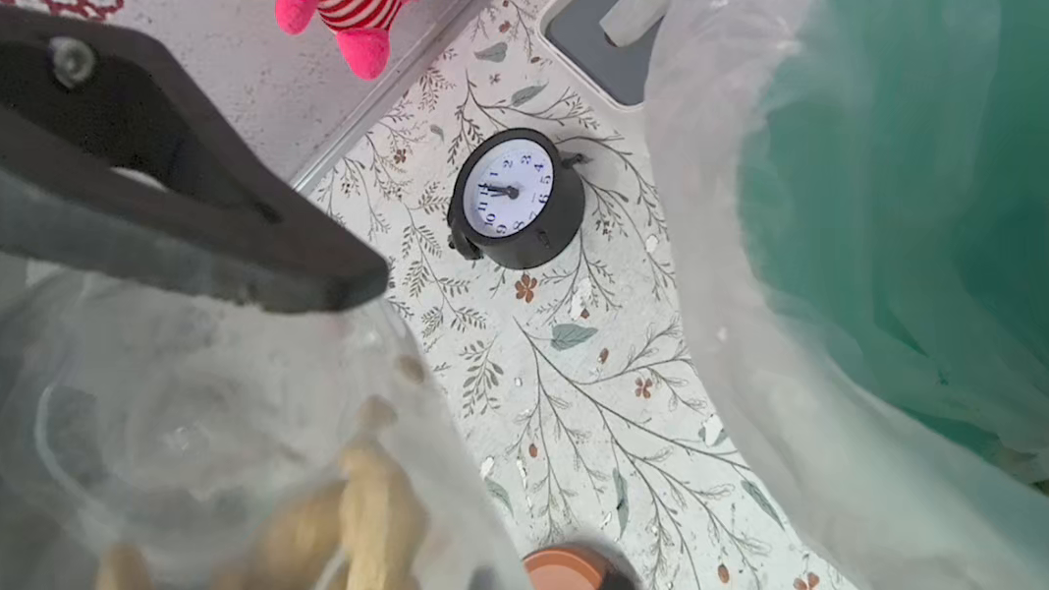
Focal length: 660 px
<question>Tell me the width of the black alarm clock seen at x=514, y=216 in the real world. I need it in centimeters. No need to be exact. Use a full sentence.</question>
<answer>A grasp on the black alarm clock seen at x=514, y=216 requires a jaw opening of about 10 cm.</answer>
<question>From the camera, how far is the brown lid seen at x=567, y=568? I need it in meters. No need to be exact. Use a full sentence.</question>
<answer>Along the camera's viewing axis, the brown lid seen at x=567, y=568 is 0.36 m out.</answer>
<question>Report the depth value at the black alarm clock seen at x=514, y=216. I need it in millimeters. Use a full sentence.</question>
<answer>The distance from the camera to the black alarm clock seen at x=514, y=216 is 448 mm.</answer>
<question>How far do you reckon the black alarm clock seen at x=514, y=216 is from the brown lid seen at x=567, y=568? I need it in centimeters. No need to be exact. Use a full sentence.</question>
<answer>As the crow flies, the black alarm clock seen at x=514, y=216 to the brown lid seen at x=567, y=568 is 20 cm.</answer>
